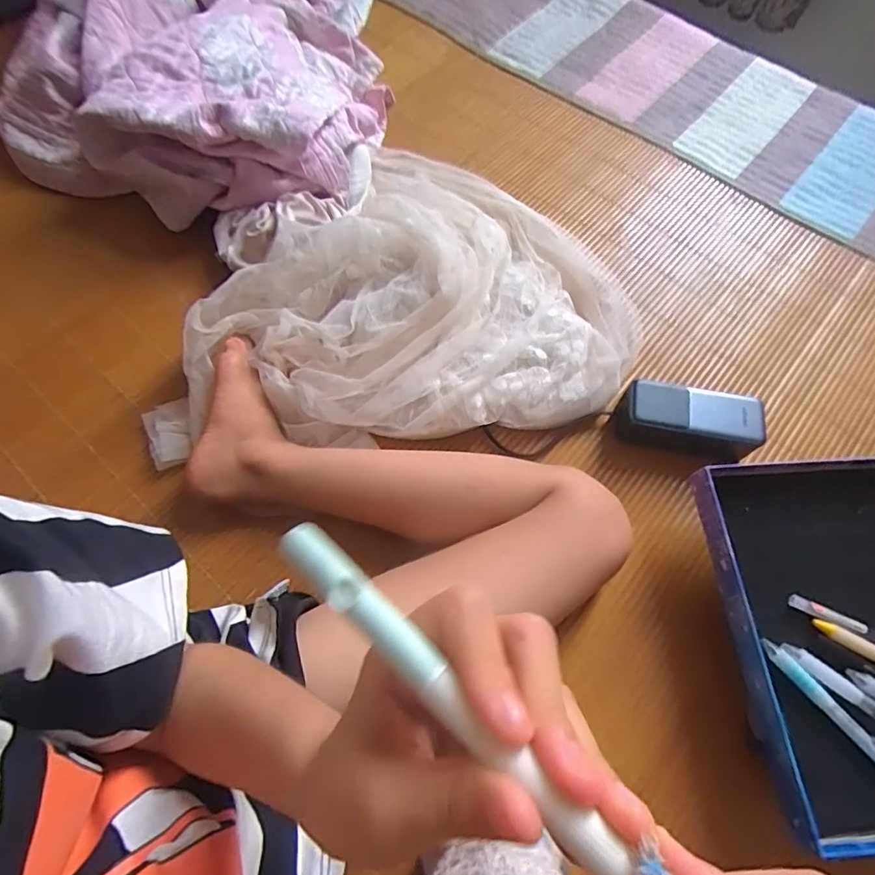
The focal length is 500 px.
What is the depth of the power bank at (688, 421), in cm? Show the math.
Endpoints: (611, 415), (766, 439)
True size ≈ 16.0 cm
Apparent size = √((766 − 611)² + (439 − 415)²) = 157 px
Depth = focal length × true size / apparent size = 500 × 16.0 / 157 = 51.0 cm
